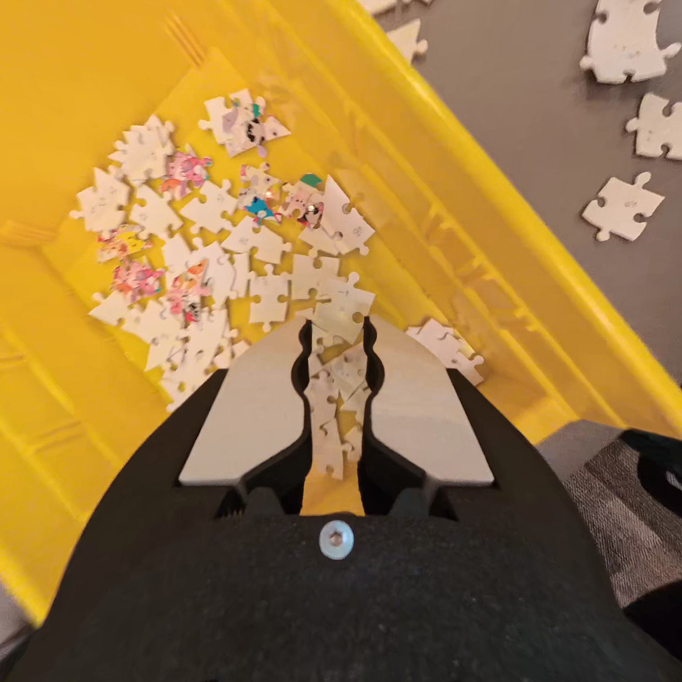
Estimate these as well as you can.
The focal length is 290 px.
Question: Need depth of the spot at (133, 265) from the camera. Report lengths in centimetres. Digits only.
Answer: 19.0

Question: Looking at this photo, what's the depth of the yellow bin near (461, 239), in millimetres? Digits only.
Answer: 102

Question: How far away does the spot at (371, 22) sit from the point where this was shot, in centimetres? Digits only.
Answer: 7.2

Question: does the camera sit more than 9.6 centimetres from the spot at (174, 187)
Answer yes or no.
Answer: Yes

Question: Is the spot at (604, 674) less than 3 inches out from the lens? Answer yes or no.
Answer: Yes

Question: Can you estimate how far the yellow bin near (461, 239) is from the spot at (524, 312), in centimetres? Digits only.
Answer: 3.4

